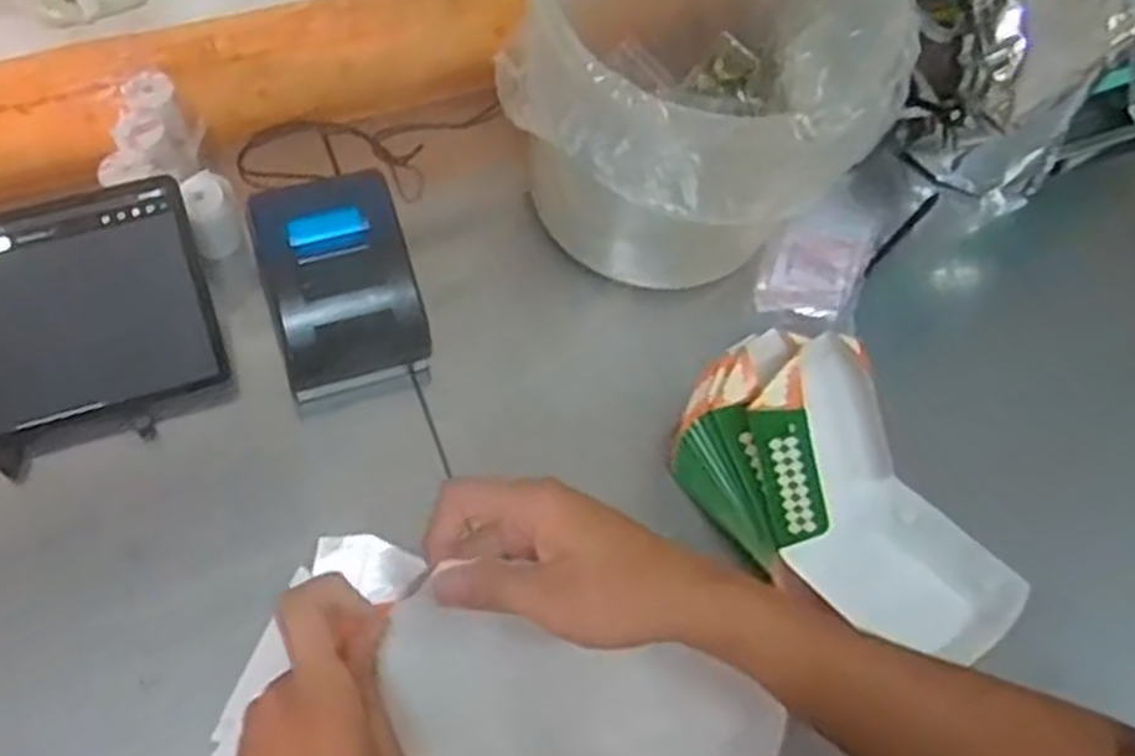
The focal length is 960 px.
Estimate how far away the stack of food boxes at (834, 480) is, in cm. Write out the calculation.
Endpoints: (742, 341), (970, 665)
Actual size ≈ 26.7 cm
Apparent size = √((970 − 742)² + (665 − 341)²) = 396 px
Depth = focal length × actual size ÷ apparent size = 960 × 26.7 ÷ 396 = 64.7 cm
